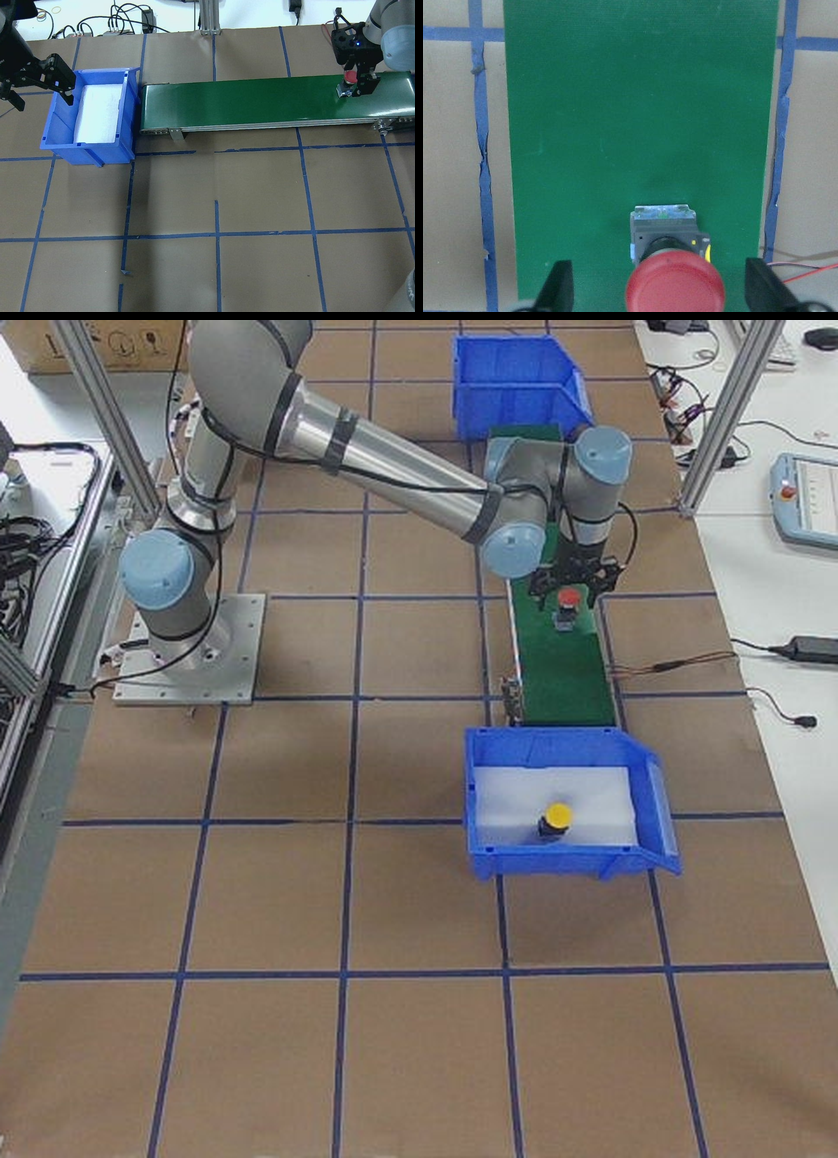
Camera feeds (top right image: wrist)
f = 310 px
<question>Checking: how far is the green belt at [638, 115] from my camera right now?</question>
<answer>Approximately 182 mm.</answer>
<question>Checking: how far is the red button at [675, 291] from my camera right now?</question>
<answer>Approximately 140 mm.</answer>
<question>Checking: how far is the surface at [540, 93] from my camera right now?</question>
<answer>Approximately 177 mm.</answer>
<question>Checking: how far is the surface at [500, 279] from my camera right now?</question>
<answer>Approximately 273 mm.</answer>
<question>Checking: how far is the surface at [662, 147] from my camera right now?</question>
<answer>Approximately 185 mm.</answer>
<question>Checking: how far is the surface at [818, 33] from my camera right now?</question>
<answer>Approximately 238 mm.</answer>
